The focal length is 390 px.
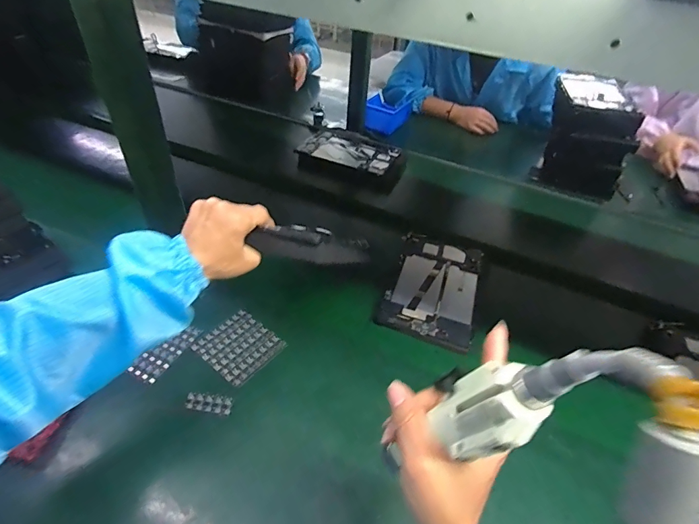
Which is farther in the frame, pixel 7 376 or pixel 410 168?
pixel 410 168

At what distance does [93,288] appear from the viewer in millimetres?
376

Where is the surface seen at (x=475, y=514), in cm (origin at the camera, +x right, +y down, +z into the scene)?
(8.3, 16.5, 25.8)

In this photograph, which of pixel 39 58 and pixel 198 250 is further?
pixel 39 58

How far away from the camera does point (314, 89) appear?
1392 millimetres

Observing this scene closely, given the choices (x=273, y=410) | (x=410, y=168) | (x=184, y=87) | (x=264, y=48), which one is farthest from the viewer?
(x=184, y=87)

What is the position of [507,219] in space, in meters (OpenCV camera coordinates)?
(0.376, -0.100, 0.939)

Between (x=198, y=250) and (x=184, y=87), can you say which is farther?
(x=184, y=87)

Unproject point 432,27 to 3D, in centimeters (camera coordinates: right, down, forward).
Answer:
(6.5, -18.5, 31.0)

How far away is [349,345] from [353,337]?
1.7cm

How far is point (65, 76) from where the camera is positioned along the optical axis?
1.588 metres

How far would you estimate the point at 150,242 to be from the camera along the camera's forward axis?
1.330 feet

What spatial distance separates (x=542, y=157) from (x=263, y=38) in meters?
0.885

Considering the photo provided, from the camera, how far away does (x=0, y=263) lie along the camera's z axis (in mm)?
518

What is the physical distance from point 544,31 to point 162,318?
1.337 ft

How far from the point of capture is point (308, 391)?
0.528 m

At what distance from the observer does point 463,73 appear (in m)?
1.188

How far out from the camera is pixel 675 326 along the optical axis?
2.038 feet

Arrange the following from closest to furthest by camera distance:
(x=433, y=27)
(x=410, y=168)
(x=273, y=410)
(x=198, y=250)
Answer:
(x=433, y=27), (x=198, y=250), (x=273, y=410), (x=410, y=168)

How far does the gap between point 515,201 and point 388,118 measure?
0.413 meters

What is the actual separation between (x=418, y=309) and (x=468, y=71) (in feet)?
2.901

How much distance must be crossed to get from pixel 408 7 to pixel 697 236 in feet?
3.078

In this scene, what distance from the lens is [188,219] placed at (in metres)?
0.430
